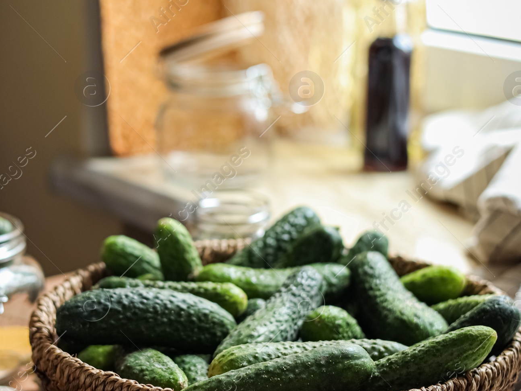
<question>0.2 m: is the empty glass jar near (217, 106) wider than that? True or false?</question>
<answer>False</answer>
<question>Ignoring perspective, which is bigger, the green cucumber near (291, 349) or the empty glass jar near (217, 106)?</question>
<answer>empty glass jar</answer>
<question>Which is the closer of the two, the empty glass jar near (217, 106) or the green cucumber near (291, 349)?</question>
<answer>green cucumber</answer>
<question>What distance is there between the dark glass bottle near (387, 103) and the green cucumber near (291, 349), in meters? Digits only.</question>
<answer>0.62</answer>
